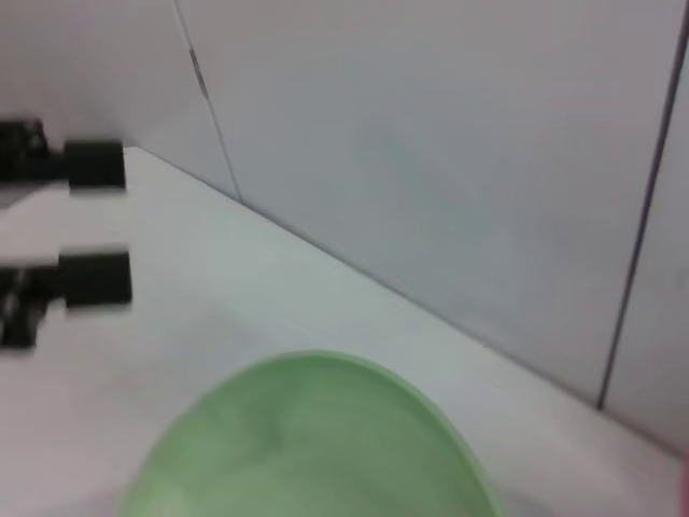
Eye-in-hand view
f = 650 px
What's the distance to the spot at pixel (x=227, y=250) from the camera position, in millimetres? 623 millimetres
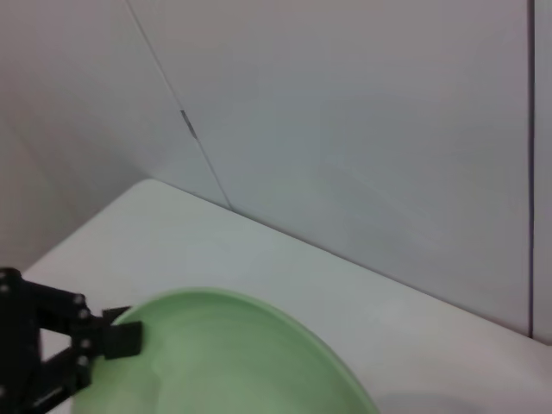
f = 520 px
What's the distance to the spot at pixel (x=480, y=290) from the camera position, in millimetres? 453 millimetres
